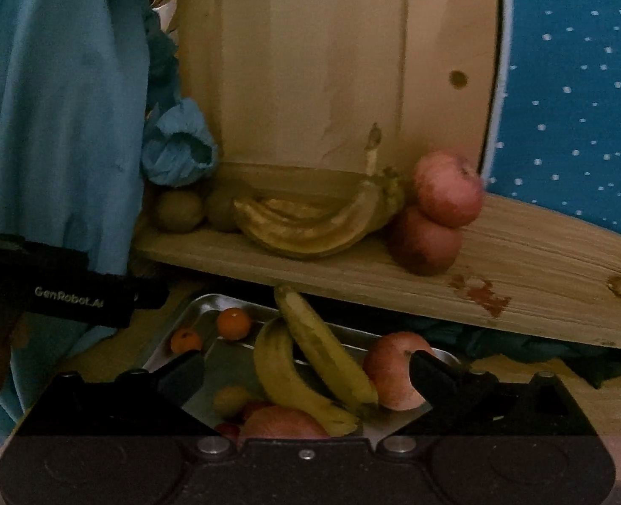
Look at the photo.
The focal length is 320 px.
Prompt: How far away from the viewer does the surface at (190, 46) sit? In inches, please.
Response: 11.8 in

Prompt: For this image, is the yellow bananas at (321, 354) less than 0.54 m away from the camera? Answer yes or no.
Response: Yes

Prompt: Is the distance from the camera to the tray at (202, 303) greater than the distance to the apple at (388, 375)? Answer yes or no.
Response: Yes

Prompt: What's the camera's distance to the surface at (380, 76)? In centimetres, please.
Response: 27.3 cm

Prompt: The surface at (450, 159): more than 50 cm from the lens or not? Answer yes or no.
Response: No

